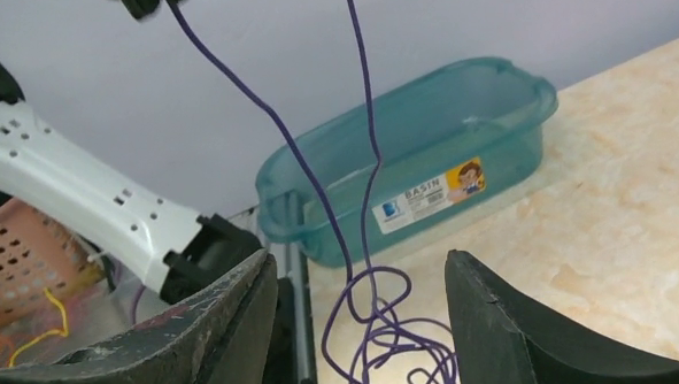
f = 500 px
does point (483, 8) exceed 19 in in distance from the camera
Yes
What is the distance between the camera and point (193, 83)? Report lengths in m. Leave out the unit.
0.683
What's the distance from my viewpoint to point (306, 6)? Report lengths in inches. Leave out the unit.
25.6
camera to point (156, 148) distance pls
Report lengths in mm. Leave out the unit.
723
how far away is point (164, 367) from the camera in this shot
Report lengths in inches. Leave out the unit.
2.8
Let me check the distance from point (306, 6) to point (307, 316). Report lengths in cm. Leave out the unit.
39.2
